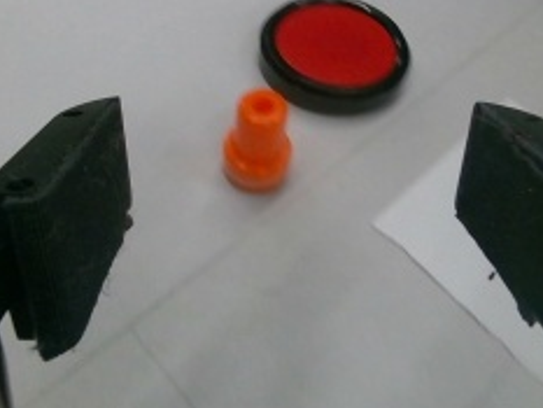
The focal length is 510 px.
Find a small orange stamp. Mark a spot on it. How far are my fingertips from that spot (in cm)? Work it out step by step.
Where the fingertips would meet: at (283, 160), depth ≈ 10.8 cm
Small orange stamp: at (257, 141), depth ≈ 18.1 cm
Forward = object depth − fingertip depth = 18.1 − 10.8 = 7.3 cm
Right of the fingertips ≈ -0.6 cm
Down from the fingertips ≈ -1.0 cm
Total distance = √(forward² + right² + down²) = √(7.3² + (-0.6)² + (-1.0)²) = 7.4 cm
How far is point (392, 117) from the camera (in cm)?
22.3
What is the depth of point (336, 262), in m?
0.181
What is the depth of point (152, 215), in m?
0.185
